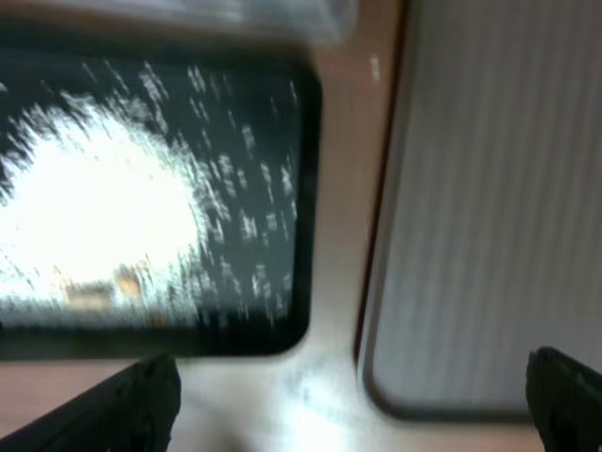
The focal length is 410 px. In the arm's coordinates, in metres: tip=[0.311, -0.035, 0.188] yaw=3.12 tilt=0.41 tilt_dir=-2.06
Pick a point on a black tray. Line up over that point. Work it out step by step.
Black tray: pixel (18, 63)
Spot straight below the gripper: (294, 249)
Offset right in the picture ~ -0.165 m
Offset up in the picture ~ 0.115 m
Picture right, in the arm's axes = (cos(yaw), sin(yaw)) = (cos(3.12), sin(3.12)) = (-1.000, 0.022)
Picture up, in the arm's axes = (-sin(yaw), cos(yaw)) = (-0.022, -1.000)
Move = offset right * picture right + offset up * picture up = -0.165 * (-1.000, 0.022) + 0.115 * (-0.022, -1.000) = (0.162, -0.119) m
New position = tip + move = (0.311, -0.035) + (0.162, -0.119) = (0.473, -0.154) m
Distance to move = sqrt(0.162**2 + (-0.119)**2) = 0.201 m
Lined up before the move (within 0.02 m)? 0.201 >= 0.02, so no
